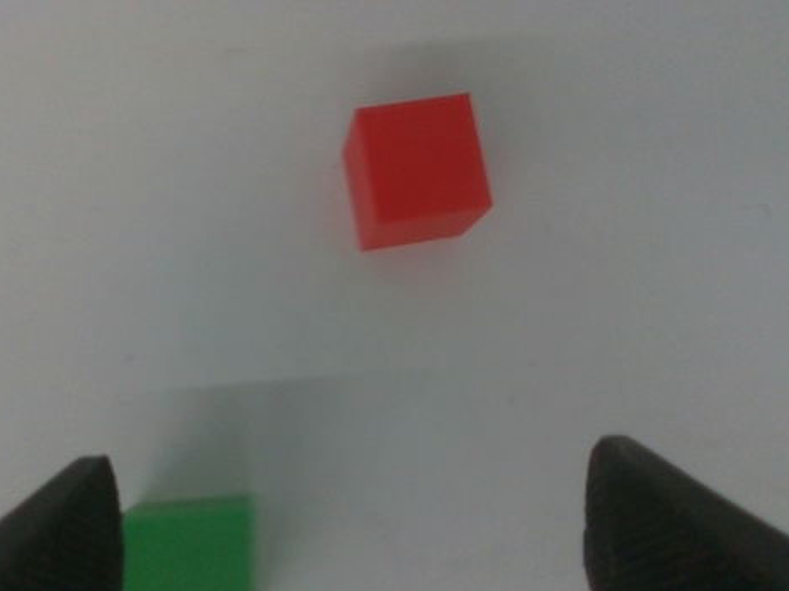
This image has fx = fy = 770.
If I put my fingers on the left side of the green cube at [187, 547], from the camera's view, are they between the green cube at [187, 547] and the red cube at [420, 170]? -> no
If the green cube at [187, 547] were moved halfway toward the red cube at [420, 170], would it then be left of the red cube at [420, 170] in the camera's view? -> yes
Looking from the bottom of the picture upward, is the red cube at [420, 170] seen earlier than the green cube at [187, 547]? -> no
